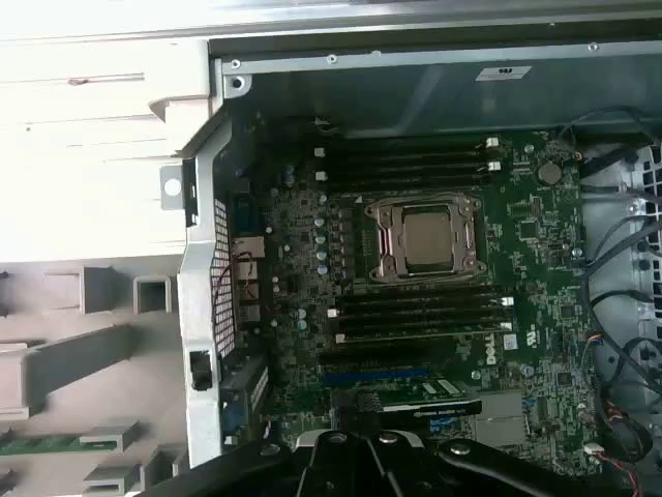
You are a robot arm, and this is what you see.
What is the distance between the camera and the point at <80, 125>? 0.374 meters.
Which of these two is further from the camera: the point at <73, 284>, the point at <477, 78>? The point at <73, 284>.
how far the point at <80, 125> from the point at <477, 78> 0.344 meters.
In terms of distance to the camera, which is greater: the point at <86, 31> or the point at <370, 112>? The point at <86, 31>.
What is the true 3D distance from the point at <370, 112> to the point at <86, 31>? 0.284 meters.
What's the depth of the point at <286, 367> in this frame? 0.354 meters.
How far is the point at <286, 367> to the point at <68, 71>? 0.336 meters.
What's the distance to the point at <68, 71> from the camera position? 0.376 meters.
